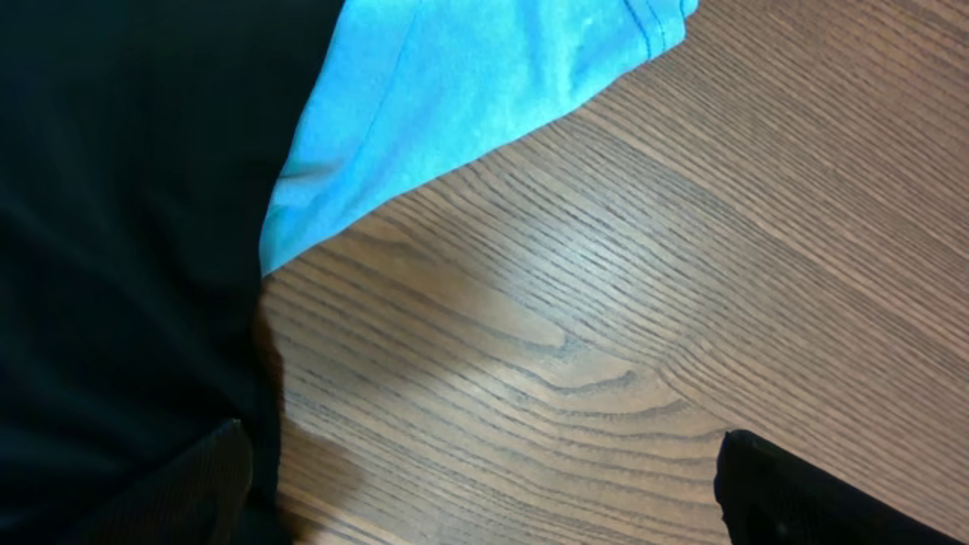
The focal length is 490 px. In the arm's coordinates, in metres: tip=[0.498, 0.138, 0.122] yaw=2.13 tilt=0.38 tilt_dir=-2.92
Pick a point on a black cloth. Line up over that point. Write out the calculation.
Black cloth: pixel (156, 88)
Spot straight below the gripper: (446, 320)
Gap right in the picture ~ -0.111 m
Gap up in the picture ~ 0.093 m
Picture right, in the arm's axes = (cos(yaw), sin(yaw)) = (cos(2.13), sin(2.13)) = (-0.531, 0.848)
Picture up, in the arm's axes = (-sin(yaw), cos(yaw)) = (-0.848, -0.531)
Move = gap right * picture right + gap up * picture up = -0.111 * (-0.531, 0.848) + 0.093 * (-0.848, -0.531) = (-0.020, -0.144) m
Goal = tip + move = (0.498, 0.138) + (-0.020, -0.144) = (0.478, -0.006) m
Length of the move = sqrt((-0.020)**2 + (-0.144)**2) = 0.145 m
Lined up before the move (within 0.02 m)? 0.145 >= 0.02, so no
